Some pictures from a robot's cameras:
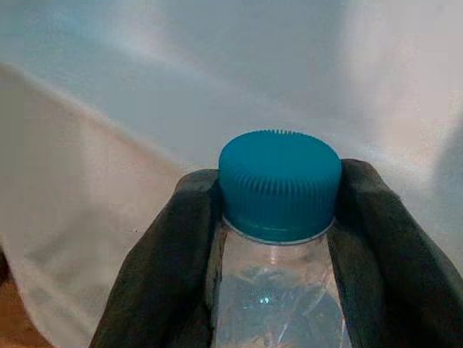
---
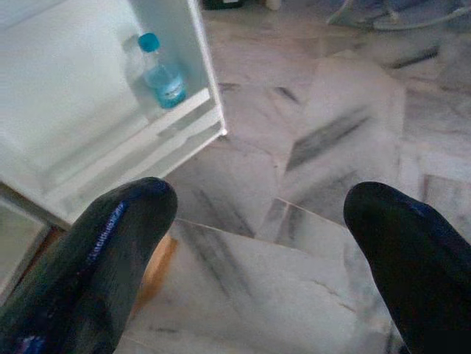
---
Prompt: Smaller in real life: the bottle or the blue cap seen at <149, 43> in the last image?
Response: blue cap

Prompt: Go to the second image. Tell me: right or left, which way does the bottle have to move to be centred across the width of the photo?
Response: right

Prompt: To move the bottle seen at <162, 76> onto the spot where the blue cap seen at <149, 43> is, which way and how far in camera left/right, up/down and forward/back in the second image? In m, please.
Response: left: 0.011, up: 0.040, back: 0.043

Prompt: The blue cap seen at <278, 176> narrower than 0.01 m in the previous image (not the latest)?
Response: nope

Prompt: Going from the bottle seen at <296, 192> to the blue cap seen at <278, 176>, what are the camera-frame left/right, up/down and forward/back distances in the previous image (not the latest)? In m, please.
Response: left: 0.004, up: 0.003, forward: 0.002

